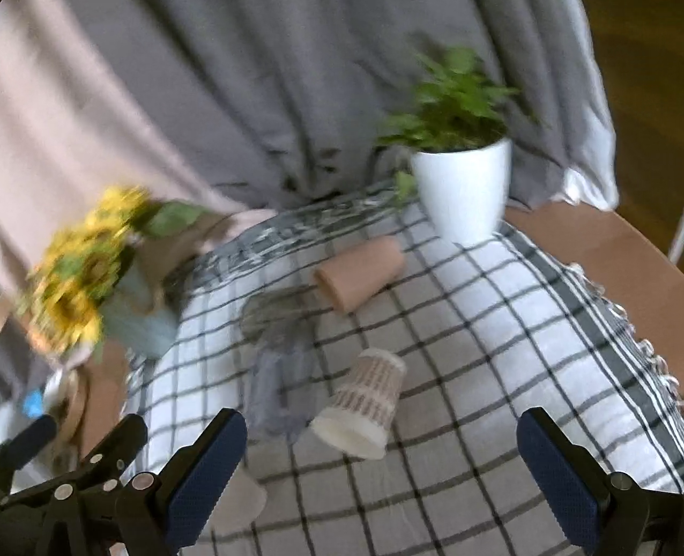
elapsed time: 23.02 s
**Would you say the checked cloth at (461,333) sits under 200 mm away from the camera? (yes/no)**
No

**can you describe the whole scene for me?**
a gripper's dark fingers reach in over a table covered with a white and black checked cloth, where a few cups and a clear plastic item are lying around. there's a leafy green plant in a white pot at the back and a bunch of yellow sunflowers on the left. grey and pale pink curtains hang behind it all.

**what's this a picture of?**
it's a gripper's view of a table with a checked cloth, some cups lying on it, and a potted plant and sunflowers near the edges.

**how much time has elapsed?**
23.02 seconds have elapsed.

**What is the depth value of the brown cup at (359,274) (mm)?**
404 mm

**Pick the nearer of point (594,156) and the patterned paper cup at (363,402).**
The patterned paper cup at (363,402)

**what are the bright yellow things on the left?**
sunflowers

